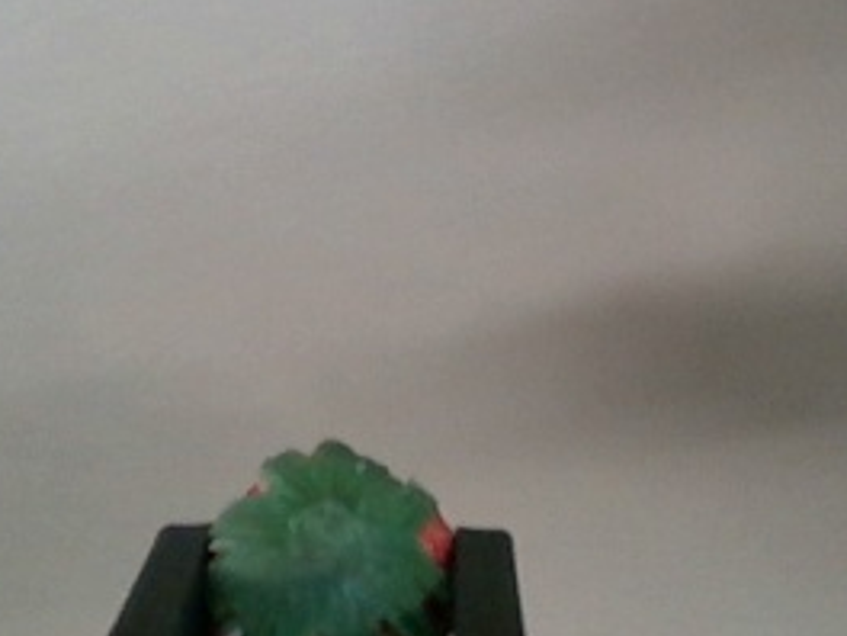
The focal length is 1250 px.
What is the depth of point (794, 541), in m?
0.258
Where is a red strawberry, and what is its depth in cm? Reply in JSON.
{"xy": [332, 557], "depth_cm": 14.4}
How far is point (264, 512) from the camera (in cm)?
15.1
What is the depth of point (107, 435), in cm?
28.5
